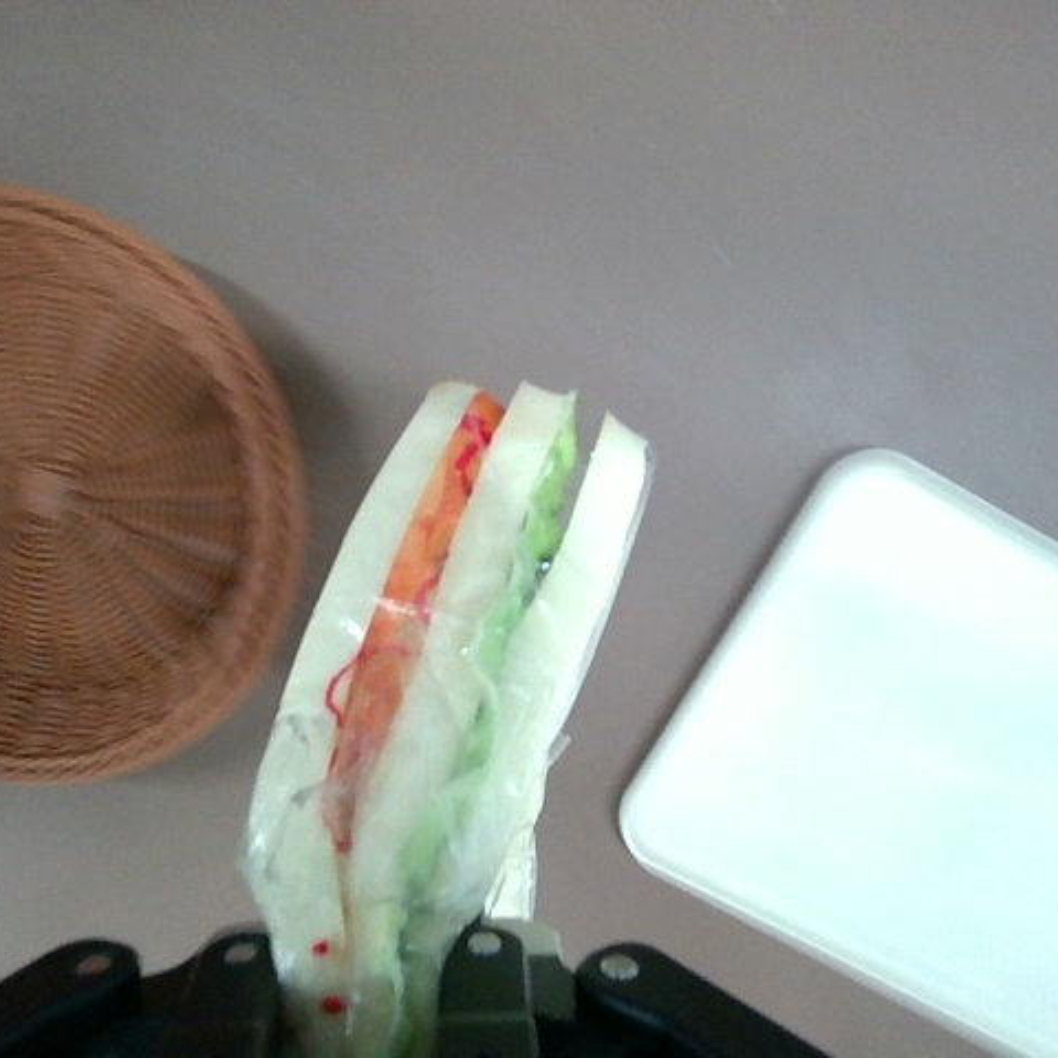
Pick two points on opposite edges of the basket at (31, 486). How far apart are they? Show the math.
Real size ≈ 28.0 cm
Edges: (58, 199), (58, 781)
Size in pixels = 781 − 199 = 582 px
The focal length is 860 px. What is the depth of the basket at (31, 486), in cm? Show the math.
Depth = focal length × real size / size in pixels = 860 × 28.0 / 582 = 41.4 cm
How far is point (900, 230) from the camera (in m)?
0.423
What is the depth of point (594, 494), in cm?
17.0
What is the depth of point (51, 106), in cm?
42.3
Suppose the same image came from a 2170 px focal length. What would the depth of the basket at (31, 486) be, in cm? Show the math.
Depth = focal length × real size / size in pixels = 2170 × 28.0 / 582 = 104.4 cm
